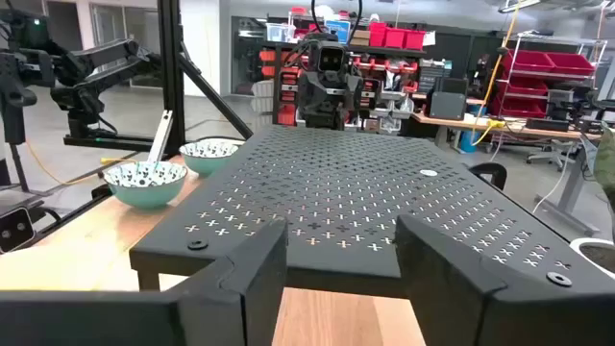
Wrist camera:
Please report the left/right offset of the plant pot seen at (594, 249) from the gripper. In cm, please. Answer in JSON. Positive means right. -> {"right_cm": 31.1}
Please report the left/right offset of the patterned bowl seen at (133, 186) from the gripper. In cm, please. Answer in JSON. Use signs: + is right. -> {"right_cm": -25.8}
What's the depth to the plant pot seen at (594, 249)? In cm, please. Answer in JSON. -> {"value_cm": 34.5}
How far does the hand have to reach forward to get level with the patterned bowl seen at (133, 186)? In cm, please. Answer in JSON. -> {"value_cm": 29.9}
